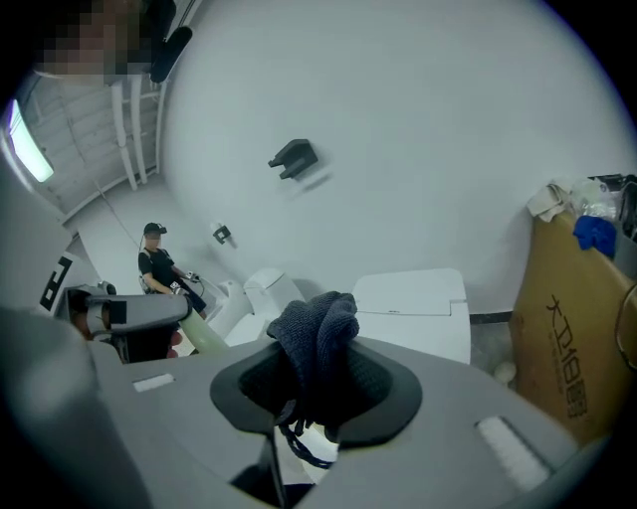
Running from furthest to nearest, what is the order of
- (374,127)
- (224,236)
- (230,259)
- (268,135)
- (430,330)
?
(230,259) > (224,236) > (268,135) > (374,127) > (430,330)

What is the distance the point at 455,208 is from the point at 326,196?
0.499m

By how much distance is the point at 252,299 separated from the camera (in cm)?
100.0

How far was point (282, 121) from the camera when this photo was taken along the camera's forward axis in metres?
0.491

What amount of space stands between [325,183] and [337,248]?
327 millimetres

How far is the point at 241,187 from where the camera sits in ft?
2.814

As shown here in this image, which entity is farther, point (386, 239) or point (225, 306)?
point (225, 306)

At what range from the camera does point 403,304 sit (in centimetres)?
43.2

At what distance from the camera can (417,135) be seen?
33.0cm

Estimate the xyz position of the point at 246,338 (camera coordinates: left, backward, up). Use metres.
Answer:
(0.414, -0.753, -0.454)

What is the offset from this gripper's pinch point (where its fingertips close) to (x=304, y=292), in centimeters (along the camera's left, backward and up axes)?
(11.6, -114.0, -23.1)

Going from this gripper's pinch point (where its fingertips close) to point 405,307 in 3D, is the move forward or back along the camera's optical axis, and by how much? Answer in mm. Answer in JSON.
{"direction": "forward", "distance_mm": 312}

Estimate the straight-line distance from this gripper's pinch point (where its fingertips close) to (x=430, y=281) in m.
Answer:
0.504

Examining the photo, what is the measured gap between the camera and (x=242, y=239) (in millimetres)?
1245

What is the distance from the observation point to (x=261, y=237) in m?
1.071

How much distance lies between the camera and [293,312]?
0.317 feet

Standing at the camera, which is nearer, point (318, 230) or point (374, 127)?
point (374, 127)

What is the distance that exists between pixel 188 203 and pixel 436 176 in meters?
2.386

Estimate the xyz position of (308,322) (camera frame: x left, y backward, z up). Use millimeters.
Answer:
(7, -92, -41)

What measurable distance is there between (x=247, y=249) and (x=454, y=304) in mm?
1441

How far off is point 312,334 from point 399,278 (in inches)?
21.06

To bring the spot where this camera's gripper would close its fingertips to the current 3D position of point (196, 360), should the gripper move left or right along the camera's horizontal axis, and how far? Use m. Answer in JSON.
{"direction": "left", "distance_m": 0.054}

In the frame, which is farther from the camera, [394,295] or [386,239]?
[386,239]

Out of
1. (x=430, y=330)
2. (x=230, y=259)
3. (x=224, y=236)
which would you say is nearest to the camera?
(x=430, y=330)

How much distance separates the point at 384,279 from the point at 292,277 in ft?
2.614

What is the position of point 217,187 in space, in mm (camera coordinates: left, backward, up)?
(799, -989, 570)

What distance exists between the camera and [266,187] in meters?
0.761
